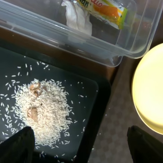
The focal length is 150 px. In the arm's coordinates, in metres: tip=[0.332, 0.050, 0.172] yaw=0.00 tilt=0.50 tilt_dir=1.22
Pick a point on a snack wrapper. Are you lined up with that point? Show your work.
Snack wrapper: at (108, 9)
Spot straight below the gripper: (61, 101)
Error right in the image: about 0.080 m
Error up in the image: about 0.165 m
Image right, in the arm's axes = (cos(yaw), sin(yaw)) = (cos(0.00), sin(0.00)) = (1.000, 0.000)
Image up, in the arm's axes = (-sin(yaw), cos(yaw)) = (0.000, 1.000)
Move = error right * image right + error up * image up = 0.080 * (1.000, 0.000) + 0.165 * (0.000, 1.000) = (0.080, 0.165) m
Target = tip + move = (0.332, 0.050) + (0.080, 0.165) = (0.412, 0.215) m
Length of the move = sqrt(0.080^2 + 0.165^2) = 0.183 m
Lined up (within 0.02 m)? 0.183 >= 0.02, so no
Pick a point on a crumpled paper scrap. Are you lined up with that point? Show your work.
Crumpled paper scrap: at (76, 18)
Spot straight below the gripper: (61, 101)
Error right in the image: about 0.022 m
Error up in the image: about 0.139 m
Image right, in the arm's axes = (cos(yaw), sin(yaw)) = (cos(0.00), sin(0.00)) = (1.000, 0.000)
Image up, in the arm's axes = (-sin(yaw), cos(yaw)) = (0.000, 1.000)
Move = error right * image right + error up * image up = 0.022 * (1.000, 0.000) + 0.139 * (0.000, 1.000) = (0.022, 0.139) m
Target = tip + move = (0.332, 0.050) + (0.022, 0.139) = (0.354, 0.189) m
Length of the move = sqrt(0.022^2 + 0.139^2) = 0.141 m
Lined up (within 0.02 m)? 0.141 >= 0.02, so no
